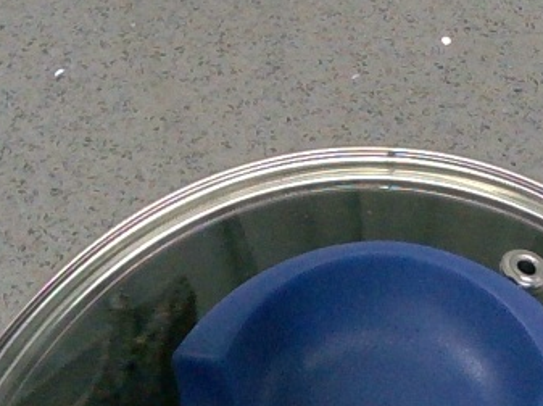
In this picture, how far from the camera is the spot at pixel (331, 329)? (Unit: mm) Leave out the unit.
87
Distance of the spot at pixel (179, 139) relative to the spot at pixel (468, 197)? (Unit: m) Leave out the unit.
0.161
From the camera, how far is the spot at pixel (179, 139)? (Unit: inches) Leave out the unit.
11.1
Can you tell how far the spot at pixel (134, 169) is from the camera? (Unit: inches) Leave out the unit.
10.8
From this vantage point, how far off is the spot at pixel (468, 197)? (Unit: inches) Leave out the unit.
5.8
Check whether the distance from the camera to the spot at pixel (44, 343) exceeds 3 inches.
Yes
